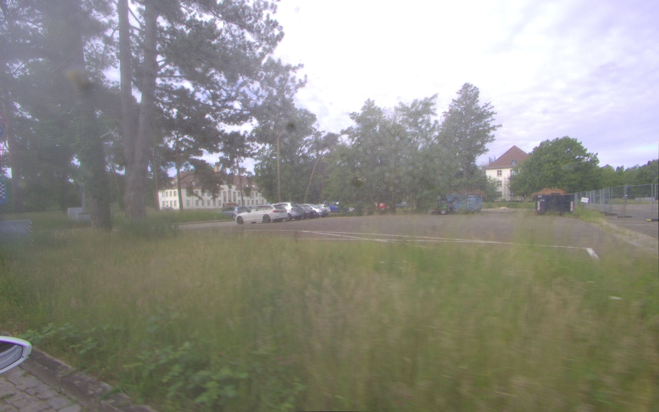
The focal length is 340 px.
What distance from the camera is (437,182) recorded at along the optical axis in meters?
31.1

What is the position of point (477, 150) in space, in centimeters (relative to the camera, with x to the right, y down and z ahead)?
(3471, -1398, 7947)

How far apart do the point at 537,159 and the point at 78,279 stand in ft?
253

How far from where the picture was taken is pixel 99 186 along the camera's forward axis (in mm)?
13556

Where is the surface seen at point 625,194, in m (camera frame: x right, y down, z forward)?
(19.24, -1.13, 21.94)

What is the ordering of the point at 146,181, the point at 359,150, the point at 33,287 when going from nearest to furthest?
1. the point at 33,287
2. the point at 146,181
3. the point at 359,150

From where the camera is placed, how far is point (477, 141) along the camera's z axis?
3116 inches

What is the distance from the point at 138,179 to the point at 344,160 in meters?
20.4

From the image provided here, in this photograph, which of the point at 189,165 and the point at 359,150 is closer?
the point at 359,150

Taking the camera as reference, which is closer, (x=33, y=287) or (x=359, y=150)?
(x=33, y=287)

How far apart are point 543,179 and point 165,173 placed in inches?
3125

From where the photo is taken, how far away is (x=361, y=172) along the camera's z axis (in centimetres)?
3002

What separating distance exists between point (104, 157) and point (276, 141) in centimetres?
853

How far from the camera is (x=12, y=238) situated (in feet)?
31.6

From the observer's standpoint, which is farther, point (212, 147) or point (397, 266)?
point (212, 147)

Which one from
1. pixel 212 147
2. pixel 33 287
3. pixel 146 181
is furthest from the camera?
pixel 212 147

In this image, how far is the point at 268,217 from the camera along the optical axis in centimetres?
2630

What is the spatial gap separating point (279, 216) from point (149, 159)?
12.5m

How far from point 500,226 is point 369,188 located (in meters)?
16.6

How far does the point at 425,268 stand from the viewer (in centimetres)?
482

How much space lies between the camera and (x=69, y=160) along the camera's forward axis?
123ft

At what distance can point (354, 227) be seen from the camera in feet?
52.8

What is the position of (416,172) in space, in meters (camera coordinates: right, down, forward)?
(6.96, -3.06, 27.10)
